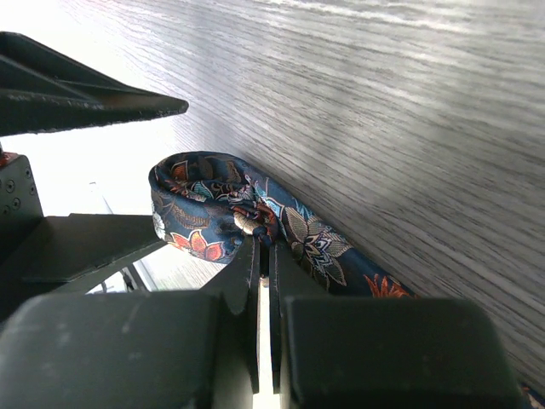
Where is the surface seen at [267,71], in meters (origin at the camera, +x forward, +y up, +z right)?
(0.129, 0.052, -0.002)

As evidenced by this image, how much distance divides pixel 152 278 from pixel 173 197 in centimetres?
31.1

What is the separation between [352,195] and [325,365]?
0.269ft

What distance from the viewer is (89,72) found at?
149 mm

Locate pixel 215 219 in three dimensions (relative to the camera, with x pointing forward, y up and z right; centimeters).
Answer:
(14.3, -0.7, -2.5)

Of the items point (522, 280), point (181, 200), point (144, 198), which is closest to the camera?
point (522, 280)

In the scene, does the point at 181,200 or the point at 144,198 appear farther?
the point at 144,198

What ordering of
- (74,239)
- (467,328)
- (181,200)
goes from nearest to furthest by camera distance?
(467,328), (181,200), (74,239)

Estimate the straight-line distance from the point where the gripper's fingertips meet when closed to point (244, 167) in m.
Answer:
0.036

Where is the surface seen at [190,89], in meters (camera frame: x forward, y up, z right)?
(0.187, 0.064, -0.047)

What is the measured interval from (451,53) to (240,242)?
0.329 feet

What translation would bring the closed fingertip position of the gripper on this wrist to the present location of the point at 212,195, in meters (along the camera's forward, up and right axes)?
(0.002, 0.022, -0.025)

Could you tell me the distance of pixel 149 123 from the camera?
0.260m

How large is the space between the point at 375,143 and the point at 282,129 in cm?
4.4

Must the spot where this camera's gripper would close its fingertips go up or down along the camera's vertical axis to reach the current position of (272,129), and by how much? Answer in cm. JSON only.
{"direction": "up", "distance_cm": 4.9}

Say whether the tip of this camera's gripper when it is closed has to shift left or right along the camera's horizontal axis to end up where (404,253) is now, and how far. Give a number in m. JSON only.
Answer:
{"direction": "right", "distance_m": 0.043}

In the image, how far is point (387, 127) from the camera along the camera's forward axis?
0.095 metres

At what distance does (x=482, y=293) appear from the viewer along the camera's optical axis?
8.6 cm

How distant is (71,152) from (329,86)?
63.5 cm

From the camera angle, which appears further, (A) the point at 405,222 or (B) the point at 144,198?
(B) the point at 144,198

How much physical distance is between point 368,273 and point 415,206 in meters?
0.028

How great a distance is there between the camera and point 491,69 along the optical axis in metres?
0.071

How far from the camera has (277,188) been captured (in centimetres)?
13.8

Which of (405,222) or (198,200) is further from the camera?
(198,200)

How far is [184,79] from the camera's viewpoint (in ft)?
0.623

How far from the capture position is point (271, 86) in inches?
5.13

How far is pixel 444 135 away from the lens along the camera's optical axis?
8.2cm
